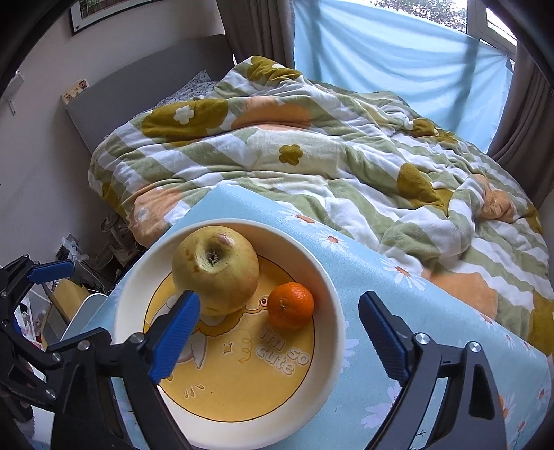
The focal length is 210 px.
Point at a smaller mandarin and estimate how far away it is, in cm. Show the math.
Pixel: (289, 302)
Opposite edges: (266, 306), (314, 306)
Size in pixels = 314 − 266 = 48 px
Actual size ≈ 3.6 cm
Depth = focal length × actual size ÷ size in pixels = 210 × 3.6 ÷ 48 = 15.8 cm
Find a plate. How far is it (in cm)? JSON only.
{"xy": [247, 383], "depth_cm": 13.9}
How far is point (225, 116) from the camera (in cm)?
62.2
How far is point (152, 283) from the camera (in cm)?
18.5
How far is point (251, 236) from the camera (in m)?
0.191
